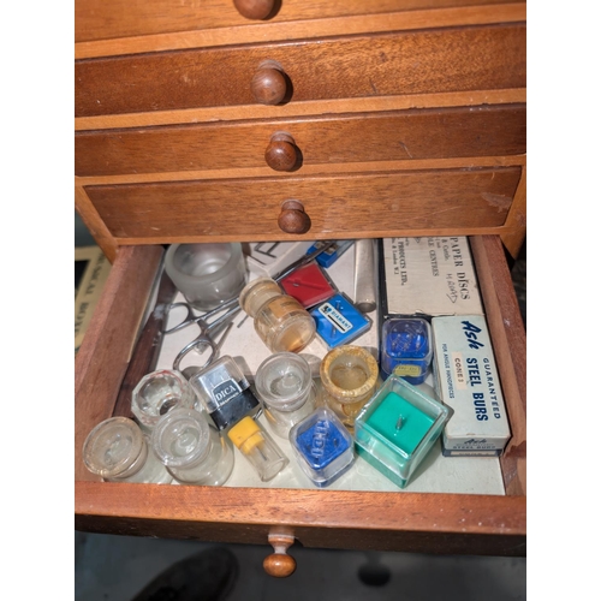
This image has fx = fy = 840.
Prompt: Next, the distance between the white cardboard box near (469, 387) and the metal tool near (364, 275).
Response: 102 millimeters

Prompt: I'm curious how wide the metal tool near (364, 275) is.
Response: 12 millimeters

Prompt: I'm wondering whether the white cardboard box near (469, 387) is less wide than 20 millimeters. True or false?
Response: false

